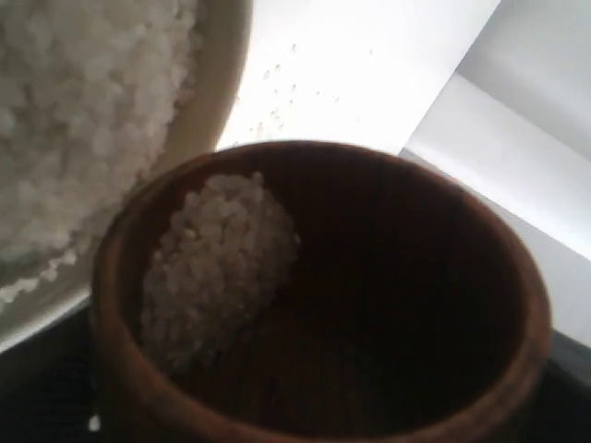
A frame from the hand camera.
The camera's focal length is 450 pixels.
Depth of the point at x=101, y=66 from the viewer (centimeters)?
9.4 centimetres
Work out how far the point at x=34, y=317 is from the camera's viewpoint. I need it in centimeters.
10.7 centimetres
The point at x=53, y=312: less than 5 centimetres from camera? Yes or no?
No
